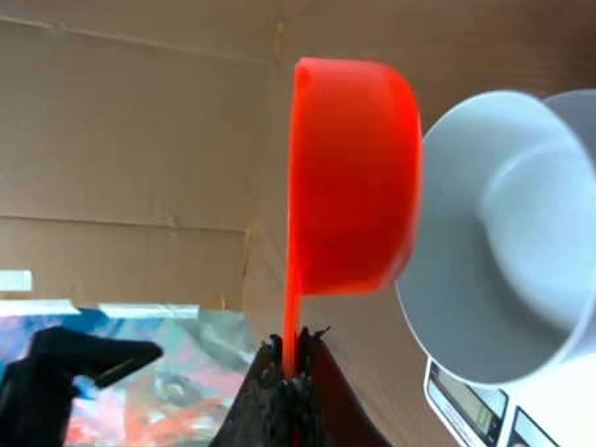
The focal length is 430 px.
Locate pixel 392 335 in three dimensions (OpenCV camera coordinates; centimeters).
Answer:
(8.5, 10.2, 39.1)

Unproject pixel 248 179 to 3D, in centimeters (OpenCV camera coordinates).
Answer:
(-11.5, -10.0, 97.0)

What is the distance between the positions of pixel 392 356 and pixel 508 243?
20.3 centimetres

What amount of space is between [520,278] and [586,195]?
51mm

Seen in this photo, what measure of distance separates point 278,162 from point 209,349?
1.912 feet

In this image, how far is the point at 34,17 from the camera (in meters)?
0.765

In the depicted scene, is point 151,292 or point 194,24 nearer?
point 194,24

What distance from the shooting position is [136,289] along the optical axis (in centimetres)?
99.4

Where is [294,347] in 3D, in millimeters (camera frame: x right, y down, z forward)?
(-1, 25, 86)

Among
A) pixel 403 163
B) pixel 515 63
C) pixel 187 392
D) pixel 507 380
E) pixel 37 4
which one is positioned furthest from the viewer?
pixel 187 392

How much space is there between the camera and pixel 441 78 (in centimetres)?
35.0

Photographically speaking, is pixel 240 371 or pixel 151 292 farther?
pixel 240 371

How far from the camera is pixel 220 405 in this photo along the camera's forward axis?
1.190 meters

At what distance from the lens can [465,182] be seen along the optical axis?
229 mm

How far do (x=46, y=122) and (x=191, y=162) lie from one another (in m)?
0.294

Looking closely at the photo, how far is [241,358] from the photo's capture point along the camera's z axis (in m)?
1.160

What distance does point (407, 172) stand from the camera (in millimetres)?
92

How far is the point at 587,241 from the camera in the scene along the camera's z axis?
178 mm

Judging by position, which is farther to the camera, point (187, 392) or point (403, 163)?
point (187, 392)

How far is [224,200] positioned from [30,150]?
40.7 cm

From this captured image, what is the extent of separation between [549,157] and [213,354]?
1071 mm

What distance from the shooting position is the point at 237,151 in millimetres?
942

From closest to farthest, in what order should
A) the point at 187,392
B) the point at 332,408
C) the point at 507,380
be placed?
the point at 332,408 < the point at 507,380 < the point at 187,392
